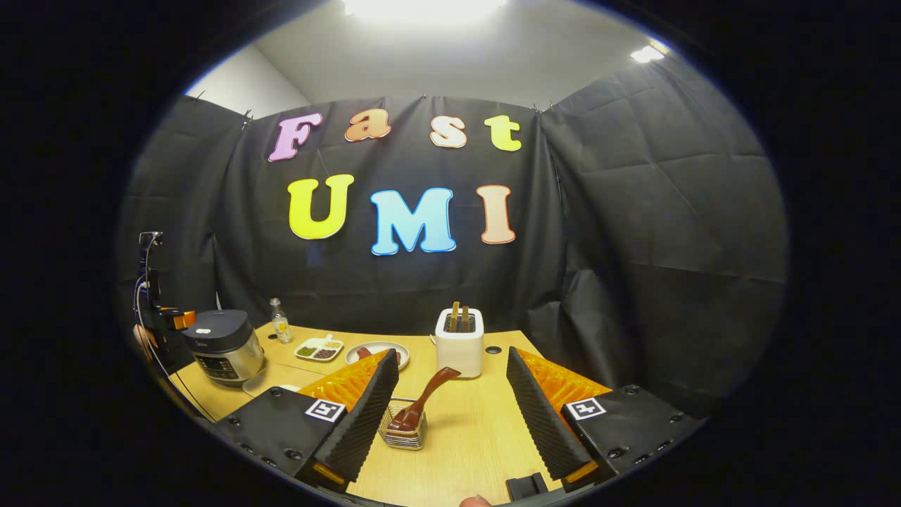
check: width of the toaster < 6 centimeters? (Y/N)

N

Depth of the toaster from the viewer? I need it in cm. Digits only.

51

What's the length of the vector from the chopstick holder seen at (403, 426) to the wooden spoon seen at (436, 379)? I need it in cm. Digits only.

11

Depth estimate for the wooden spoon, please. I need it in cm. Digits only.

31

